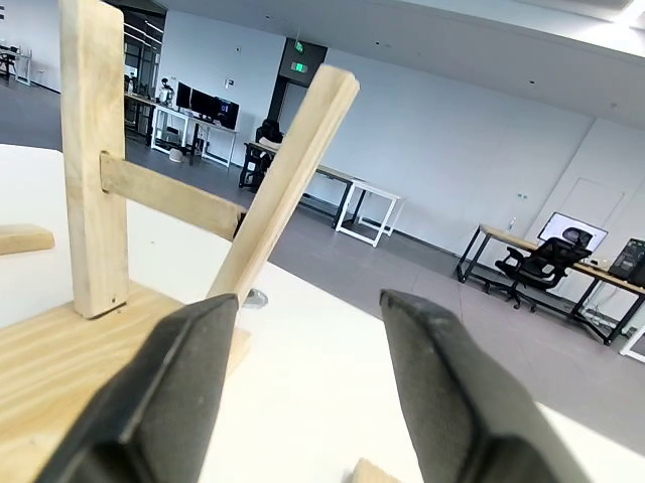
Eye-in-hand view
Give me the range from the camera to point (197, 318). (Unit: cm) I'd estimate 7.4 cm.
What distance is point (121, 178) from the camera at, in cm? 21.8 cm, roughly.
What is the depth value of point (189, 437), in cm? Roughly 6.7 cm from the viewpoint.
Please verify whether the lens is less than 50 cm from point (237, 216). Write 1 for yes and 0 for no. 1
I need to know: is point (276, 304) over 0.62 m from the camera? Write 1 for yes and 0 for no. 0
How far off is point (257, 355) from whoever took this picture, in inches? 12.3 in.
